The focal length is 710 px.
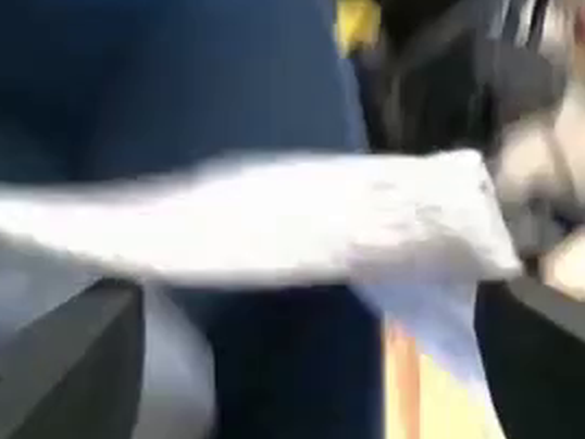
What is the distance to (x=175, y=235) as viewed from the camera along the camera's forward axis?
0.12m

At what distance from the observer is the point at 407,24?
1.223ft

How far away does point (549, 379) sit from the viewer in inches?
3.47

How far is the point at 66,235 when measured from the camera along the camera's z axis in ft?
0.40

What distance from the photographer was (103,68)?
451mm

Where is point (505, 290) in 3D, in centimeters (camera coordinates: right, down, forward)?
(2.9, 1.0, 10.0)

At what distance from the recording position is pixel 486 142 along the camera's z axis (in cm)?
34.6

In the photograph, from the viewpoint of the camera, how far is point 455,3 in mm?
356

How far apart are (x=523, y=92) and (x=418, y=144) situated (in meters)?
0.05

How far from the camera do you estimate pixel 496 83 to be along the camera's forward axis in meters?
0.33

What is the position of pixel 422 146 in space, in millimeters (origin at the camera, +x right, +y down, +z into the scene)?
(64, -36, 355)

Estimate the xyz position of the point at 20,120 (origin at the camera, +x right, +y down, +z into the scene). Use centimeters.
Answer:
(-18.8, -6.8, 47.2)

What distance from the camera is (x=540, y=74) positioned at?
0.34 metres
